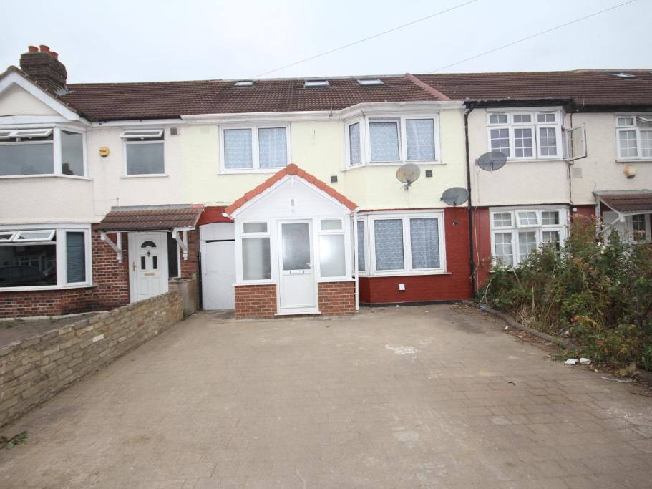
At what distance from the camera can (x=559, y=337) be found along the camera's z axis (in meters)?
5.69

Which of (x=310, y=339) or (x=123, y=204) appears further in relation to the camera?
(x=123, y=204)

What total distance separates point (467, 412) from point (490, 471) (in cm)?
90

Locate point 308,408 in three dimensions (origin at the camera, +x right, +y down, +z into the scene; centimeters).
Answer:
(-19, 172, 361)

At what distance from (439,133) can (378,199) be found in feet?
8.33

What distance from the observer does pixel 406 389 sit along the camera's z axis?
4.02 m

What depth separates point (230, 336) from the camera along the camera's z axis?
6.47 metres

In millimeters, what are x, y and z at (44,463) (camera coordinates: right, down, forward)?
(-2289, 1777, 2727)

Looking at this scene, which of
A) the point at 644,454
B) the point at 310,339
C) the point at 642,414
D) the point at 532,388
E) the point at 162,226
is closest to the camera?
the point at 644,454

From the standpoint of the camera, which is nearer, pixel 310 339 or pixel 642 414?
pixel 642 414

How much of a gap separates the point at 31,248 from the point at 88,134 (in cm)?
343

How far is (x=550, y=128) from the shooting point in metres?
9.86

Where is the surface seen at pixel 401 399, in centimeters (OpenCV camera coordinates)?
(81, 168, 375)

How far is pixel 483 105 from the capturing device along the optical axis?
962cm

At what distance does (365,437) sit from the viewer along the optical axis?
9.99 ft

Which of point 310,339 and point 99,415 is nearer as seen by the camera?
point 99,415

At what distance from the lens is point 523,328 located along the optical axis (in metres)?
6.37

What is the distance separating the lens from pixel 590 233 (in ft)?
20.6

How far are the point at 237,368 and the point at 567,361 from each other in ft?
14.8

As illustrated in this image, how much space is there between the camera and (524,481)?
249 cm

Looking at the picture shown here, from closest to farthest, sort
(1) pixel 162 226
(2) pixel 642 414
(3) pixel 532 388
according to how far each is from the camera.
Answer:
(2) pixel 642 414, (3) pixel 532 388, (1) pixel 162 226

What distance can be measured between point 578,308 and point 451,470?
4476 mm

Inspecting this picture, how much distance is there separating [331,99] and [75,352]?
30.2 feet
